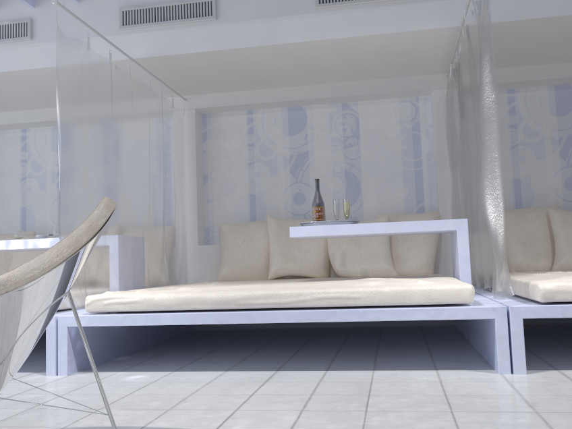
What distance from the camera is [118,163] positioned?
3.84m

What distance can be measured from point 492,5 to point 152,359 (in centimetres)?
303

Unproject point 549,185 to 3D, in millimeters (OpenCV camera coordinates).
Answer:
(2112, -230, 4788)

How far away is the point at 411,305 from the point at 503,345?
44 cm

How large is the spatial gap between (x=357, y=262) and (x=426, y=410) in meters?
2.48

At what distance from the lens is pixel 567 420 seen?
1.90m

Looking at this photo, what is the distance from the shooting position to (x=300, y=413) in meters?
2.11

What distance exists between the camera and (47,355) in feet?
10.0

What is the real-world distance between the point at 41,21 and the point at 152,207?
1.58 metres

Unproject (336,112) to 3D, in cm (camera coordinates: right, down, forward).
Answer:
(43, -88, 515)

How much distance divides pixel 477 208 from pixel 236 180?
7.66ft

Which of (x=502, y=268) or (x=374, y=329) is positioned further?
(x=374, y=329)

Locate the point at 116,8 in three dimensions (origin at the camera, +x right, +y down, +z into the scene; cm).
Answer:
(-121, -147, 427)

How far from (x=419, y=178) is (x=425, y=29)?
1.45 metres

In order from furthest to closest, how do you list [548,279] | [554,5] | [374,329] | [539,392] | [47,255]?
[374,329], [554,5], [548,279], [539,392], [47,255]

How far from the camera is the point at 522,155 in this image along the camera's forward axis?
4842 mm

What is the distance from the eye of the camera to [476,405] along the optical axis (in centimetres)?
213

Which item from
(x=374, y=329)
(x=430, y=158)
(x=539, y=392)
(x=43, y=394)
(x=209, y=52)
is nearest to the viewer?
(x=539, y=392)

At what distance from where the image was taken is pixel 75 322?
305cm

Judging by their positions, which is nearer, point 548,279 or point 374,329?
point 548,279

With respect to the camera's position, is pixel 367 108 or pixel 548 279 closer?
pixel 548 279

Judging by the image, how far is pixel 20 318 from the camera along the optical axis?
151cm

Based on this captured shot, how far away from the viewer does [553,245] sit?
4.46m
